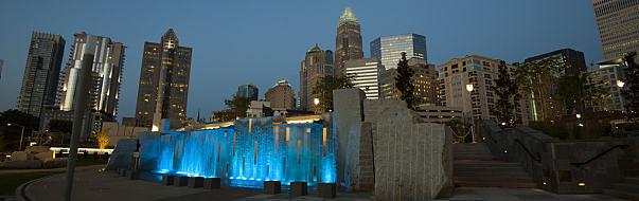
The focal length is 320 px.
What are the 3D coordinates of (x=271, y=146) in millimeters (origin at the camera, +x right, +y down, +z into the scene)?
(-2587, 2501, 17531)

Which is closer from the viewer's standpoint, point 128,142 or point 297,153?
point 297,153

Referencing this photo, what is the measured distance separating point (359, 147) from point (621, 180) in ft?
26.3

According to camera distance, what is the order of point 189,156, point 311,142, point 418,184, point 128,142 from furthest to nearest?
point 128,142
point 189,156
point 311,142
point 418,184

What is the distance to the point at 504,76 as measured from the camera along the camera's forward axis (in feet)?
98.9

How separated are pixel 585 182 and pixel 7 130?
9911cm

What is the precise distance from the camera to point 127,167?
26516mm

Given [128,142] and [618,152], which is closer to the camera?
[618,152]

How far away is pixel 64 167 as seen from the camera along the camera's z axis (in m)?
30.5

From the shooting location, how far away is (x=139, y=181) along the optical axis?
52.1 ft

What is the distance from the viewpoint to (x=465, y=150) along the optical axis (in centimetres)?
1855

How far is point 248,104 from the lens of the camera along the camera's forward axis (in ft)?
226

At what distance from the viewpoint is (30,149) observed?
40625 millimetres

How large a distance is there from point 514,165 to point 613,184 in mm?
3388

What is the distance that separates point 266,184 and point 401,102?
601 centimetres

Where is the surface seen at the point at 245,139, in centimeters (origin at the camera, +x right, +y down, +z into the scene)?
(-434, 226, 1889)

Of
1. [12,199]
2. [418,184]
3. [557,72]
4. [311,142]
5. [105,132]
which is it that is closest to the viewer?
[418,184]

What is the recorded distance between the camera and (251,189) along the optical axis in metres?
12.7

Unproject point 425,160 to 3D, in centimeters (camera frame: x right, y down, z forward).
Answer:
(287, 162, 875)

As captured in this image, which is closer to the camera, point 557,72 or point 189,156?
point 189,156

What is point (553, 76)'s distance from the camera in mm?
37000

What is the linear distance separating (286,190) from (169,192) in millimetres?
4291

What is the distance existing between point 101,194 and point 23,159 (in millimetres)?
25744
